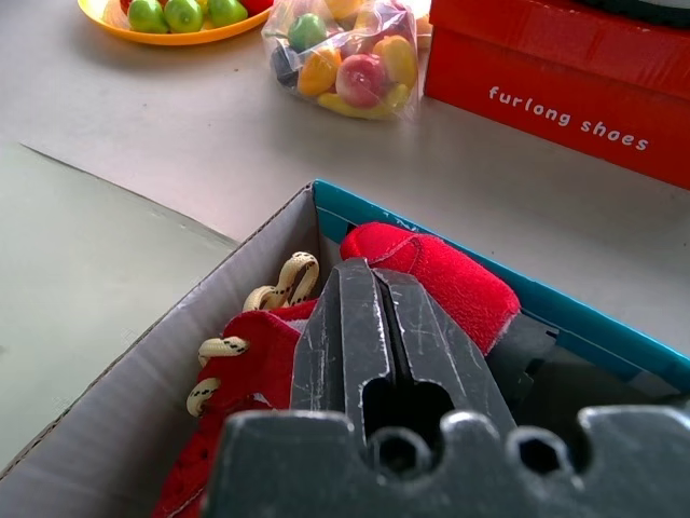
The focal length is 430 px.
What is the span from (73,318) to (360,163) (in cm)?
18.7

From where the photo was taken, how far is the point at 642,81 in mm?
237

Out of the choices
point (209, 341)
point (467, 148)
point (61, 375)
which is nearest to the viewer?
point (209, 341)

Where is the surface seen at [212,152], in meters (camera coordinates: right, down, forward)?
(-0.086, -0.072, 0.289)

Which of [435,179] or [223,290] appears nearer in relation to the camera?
[223,290]

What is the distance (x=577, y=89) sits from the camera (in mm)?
259

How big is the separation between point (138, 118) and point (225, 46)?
0.374ft

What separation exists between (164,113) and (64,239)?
124 mm

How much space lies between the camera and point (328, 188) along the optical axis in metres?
0.154

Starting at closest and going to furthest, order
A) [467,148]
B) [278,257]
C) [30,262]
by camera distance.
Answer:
[278,257] < [30,262] < [467,148]

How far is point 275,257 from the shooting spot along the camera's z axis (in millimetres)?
146

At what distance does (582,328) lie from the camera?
0.400 feet

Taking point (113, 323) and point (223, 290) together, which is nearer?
point (223, 290)

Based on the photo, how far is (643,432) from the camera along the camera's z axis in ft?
0.152

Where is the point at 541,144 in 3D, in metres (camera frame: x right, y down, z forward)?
(0.139, -0.079, 0.293)

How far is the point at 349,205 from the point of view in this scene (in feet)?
0.508

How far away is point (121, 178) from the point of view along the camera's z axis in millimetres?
273

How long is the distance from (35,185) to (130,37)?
0.166 m

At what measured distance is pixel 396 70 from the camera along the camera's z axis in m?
0.280

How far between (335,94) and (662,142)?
0.676ft

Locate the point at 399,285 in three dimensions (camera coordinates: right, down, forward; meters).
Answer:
(0.012, 0.005, 0.089)

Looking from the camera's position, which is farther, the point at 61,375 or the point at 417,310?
the point at 61,375

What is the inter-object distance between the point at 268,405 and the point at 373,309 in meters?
0.064
